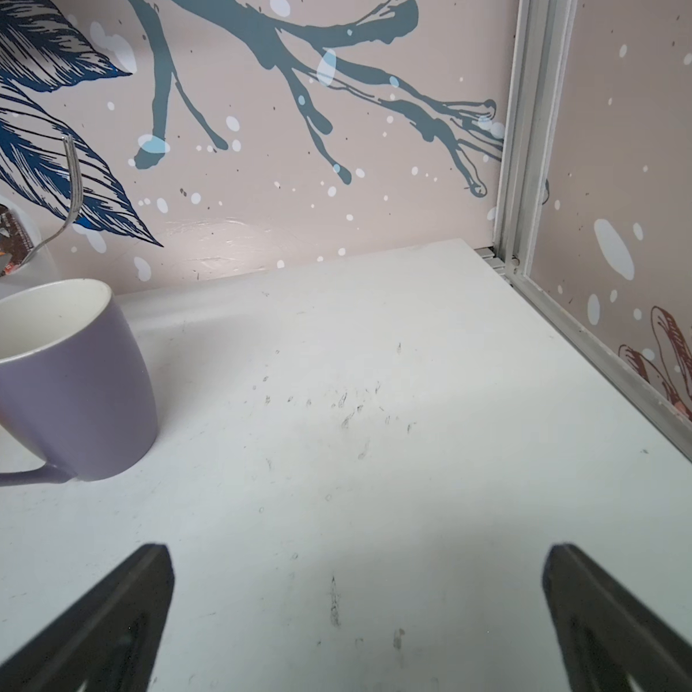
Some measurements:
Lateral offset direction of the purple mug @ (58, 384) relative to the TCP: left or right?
Left.
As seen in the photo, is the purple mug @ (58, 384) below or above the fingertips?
Above.
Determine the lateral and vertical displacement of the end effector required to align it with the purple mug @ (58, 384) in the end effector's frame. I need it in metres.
0.159 metres left, 0.023 metres down.
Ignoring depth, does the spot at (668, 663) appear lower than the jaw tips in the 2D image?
Yes.
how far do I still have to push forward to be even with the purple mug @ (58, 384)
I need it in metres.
0.111 metres.
